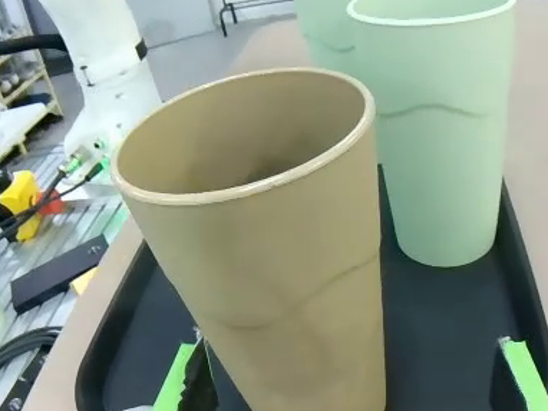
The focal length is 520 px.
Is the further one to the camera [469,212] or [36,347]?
[36,347]

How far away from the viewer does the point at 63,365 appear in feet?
1.03

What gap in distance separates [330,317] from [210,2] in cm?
414.4

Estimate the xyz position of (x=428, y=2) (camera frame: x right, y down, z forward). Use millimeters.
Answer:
(86, -119, 276)

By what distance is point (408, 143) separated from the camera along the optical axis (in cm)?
25.9

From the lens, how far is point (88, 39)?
668mm

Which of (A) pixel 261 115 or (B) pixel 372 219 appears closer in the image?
(B) pixel 372 219

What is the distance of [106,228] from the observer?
0.71 metres

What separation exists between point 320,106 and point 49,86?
3.62 metres

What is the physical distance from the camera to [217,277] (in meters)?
0.15

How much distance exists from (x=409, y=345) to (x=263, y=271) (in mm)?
152

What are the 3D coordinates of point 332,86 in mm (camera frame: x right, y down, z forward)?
(20, -42, 180)

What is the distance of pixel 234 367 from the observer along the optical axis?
189 mm

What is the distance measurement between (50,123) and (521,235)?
3.43 m

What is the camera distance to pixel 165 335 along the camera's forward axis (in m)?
0.31

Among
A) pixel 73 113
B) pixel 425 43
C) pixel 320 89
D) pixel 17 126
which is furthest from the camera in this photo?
pixel 73 113

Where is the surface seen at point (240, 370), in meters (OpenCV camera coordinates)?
(-0.014, 0.062, 0.189)

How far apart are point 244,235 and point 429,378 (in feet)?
0.52

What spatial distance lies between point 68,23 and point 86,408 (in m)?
0.55

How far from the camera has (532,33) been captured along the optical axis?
608mm

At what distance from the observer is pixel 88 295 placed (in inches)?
14.45

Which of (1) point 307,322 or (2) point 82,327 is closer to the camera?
(1) point 307,322

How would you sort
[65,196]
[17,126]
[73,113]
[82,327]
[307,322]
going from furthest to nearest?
[73,113] → [17,126] → [65,196] → [82,327] → [307,322]
